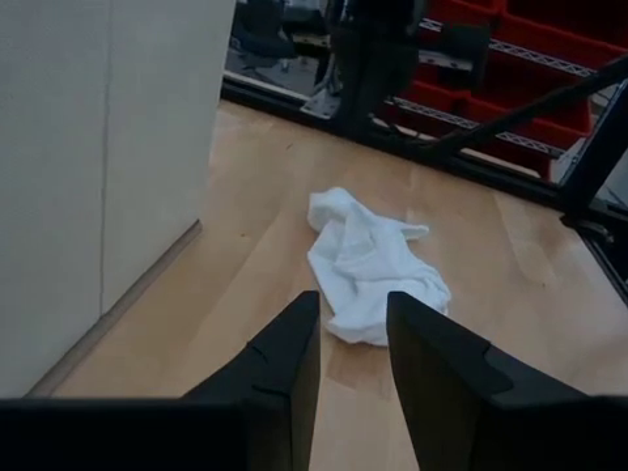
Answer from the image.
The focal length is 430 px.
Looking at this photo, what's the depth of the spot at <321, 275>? About 35.4 centimetres from the camera.
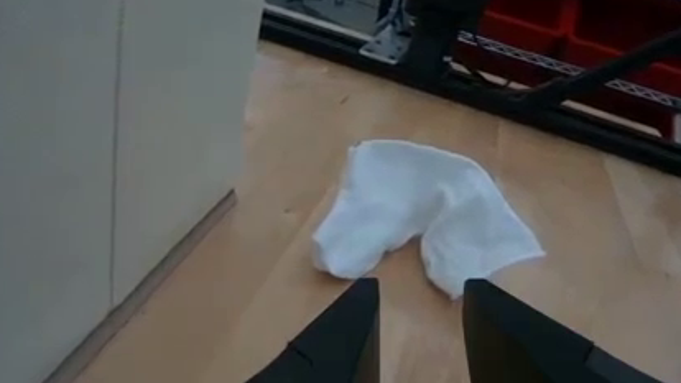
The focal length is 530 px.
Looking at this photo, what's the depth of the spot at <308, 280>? About 32.5 centimetres from the camera.
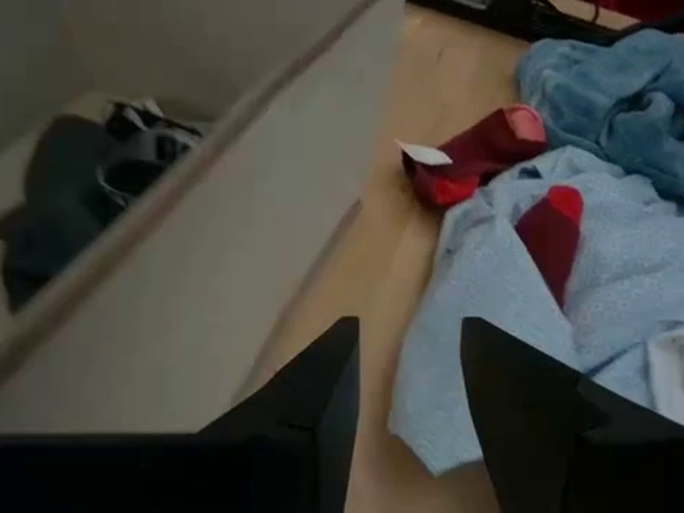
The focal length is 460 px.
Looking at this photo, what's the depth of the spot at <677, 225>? About 30.7 centimetres from the camera.
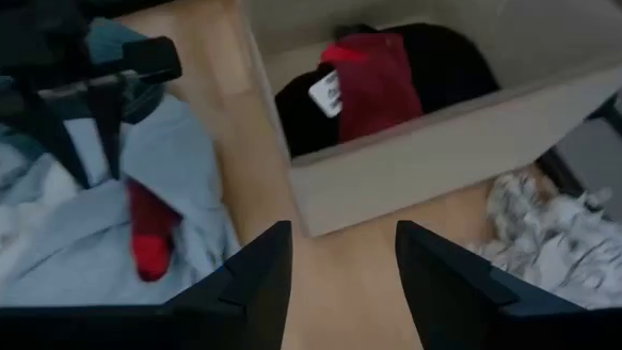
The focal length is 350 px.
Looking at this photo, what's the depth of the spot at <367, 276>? About 38.2 centimetres from the camera.
